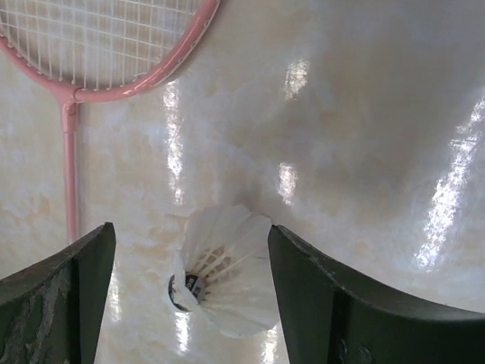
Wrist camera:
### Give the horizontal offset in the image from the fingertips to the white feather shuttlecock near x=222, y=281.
It comes to 14 mm right.

